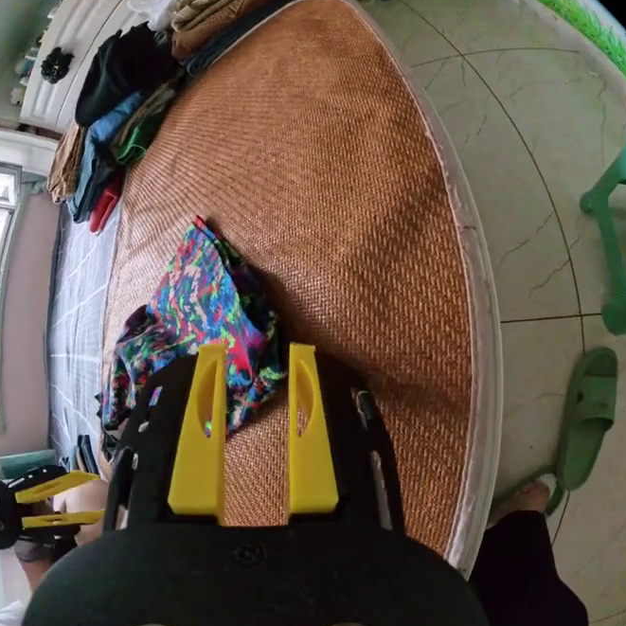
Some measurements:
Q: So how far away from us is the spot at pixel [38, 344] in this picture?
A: roughly 1443 millimeters
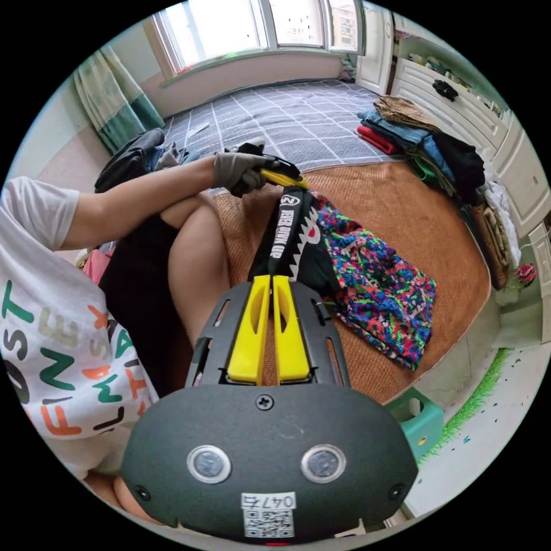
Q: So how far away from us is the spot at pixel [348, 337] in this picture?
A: roughly 360 millimeters
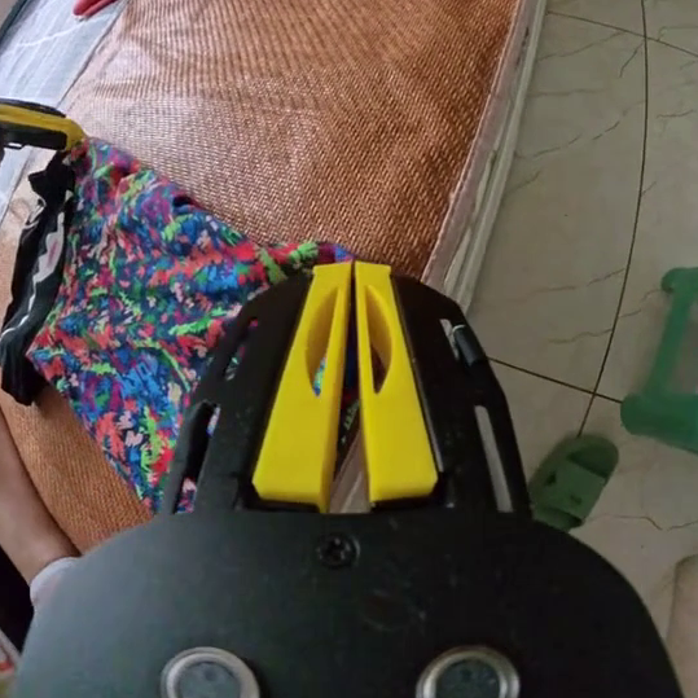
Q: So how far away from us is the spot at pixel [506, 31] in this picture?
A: roughly 234 millimeters
